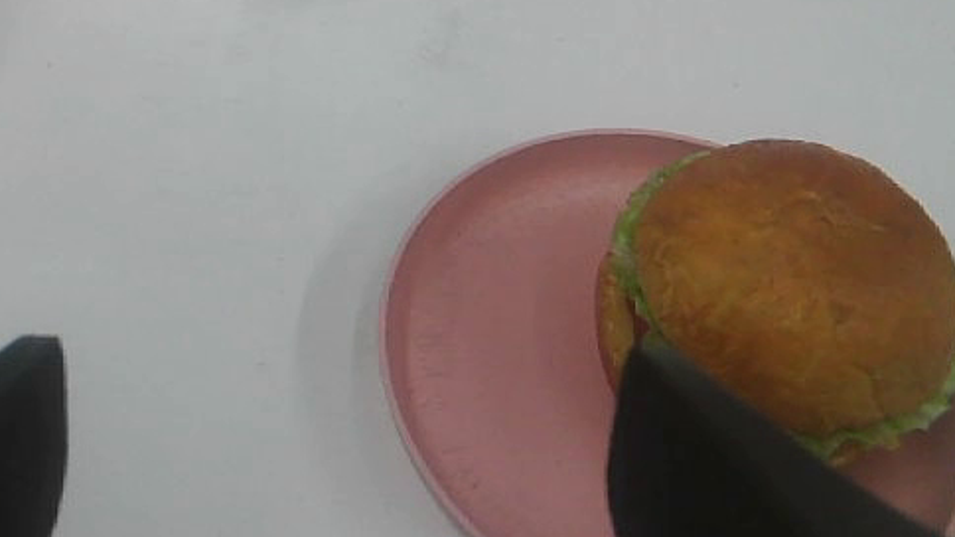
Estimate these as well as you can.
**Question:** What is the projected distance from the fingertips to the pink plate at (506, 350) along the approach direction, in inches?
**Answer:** 8.9 inches or so.

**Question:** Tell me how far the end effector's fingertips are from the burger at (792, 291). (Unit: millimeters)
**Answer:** The burger at (792, 291) is 201 millimeters away.

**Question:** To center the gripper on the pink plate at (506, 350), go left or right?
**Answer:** I'd say right.

